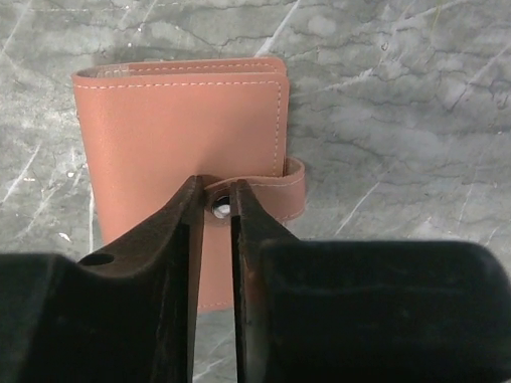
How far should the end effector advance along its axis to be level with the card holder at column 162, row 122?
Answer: 0.4 in
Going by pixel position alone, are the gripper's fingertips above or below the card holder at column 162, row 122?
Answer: Below
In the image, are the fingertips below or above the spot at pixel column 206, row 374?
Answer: Above
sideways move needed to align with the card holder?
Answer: Left by 0.9 in
